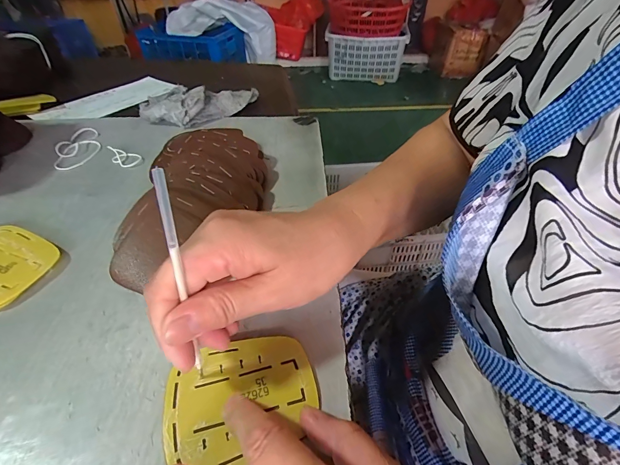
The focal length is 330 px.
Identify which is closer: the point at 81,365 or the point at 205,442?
the point at 205,442

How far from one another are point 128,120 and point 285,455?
46.6cm

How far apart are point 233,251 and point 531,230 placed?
0.156 meters

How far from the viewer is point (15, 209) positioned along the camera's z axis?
1.002ft

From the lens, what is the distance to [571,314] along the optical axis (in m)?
0.135

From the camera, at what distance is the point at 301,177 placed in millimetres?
355

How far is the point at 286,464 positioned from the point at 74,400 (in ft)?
0.456

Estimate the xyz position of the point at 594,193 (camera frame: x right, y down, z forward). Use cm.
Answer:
(13.4, -1.9, 15.6)

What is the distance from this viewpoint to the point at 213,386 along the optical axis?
19.3 centimetres

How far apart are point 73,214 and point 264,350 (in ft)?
0.767

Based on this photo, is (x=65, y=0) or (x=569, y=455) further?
(x=65, y=0)

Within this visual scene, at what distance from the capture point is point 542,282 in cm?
15.3

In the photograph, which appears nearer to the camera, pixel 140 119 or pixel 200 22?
pixel 140 119

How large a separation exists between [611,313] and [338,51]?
2.774m

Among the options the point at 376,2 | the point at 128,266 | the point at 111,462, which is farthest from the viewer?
the point at 376,2

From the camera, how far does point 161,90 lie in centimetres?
54.6

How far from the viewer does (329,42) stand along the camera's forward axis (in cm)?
249.5

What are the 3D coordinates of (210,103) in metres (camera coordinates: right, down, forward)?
(-0.143, -0.186, 0.473)

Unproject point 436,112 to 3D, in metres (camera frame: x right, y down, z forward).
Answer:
(0.892, -0.845, 2.318)

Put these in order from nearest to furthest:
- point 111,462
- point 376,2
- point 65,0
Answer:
1. point 111,462
2. point 65,0
3. point 376,2

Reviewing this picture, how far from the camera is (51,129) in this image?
1.405 ft

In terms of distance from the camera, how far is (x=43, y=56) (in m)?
0.542

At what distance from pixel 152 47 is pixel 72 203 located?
2.409m
